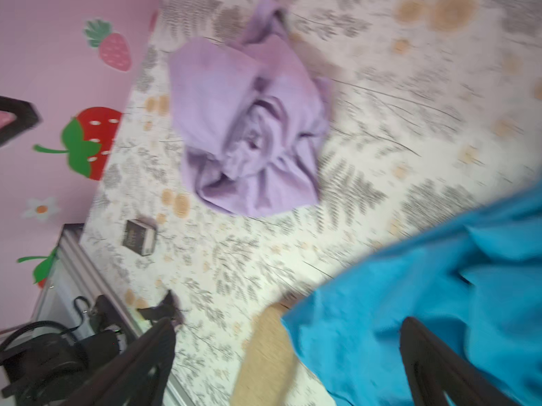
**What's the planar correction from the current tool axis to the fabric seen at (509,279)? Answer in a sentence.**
To center the fabric seen at (509,279) on the tool axis, the gripper moves 172 millimeters to the right and 43 millimeters down.

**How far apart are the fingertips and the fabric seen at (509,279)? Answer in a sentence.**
The fabric seen at (509,279) is located 191 millimeters from the end effector's fingertips.

